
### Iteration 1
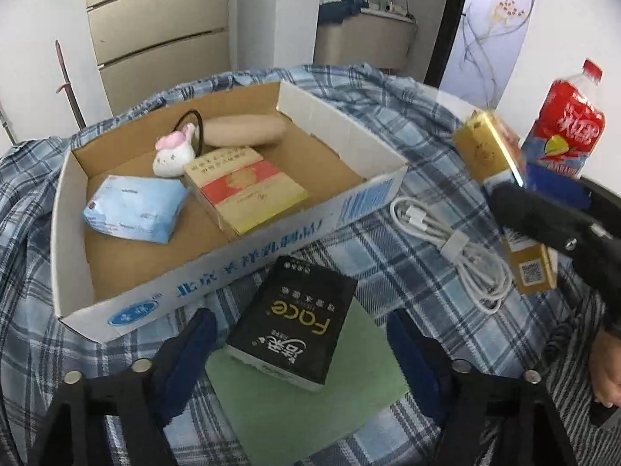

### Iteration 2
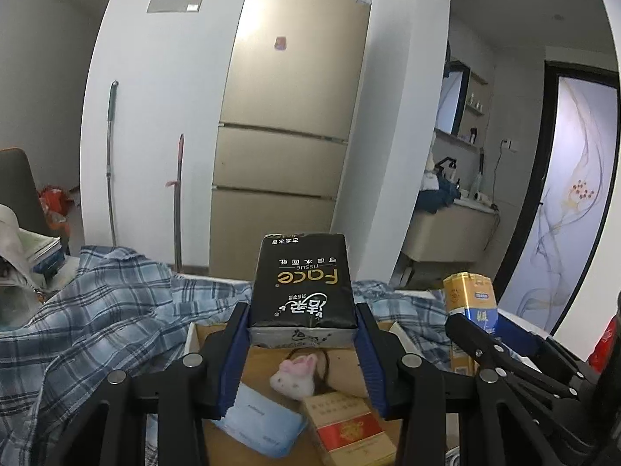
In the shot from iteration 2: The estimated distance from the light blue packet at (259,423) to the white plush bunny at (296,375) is 0.063 m.
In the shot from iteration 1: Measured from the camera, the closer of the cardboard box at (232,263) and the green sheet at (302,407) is the green sheet.
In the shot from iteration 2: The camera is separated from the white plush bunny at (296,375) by 0.225 m.
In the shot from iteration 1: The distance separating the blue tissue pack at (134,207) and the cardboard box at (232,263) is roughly 0.084 m.
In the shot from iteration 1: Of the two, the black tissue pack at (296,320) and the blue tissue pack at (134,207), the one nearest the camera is the black tissue pack.
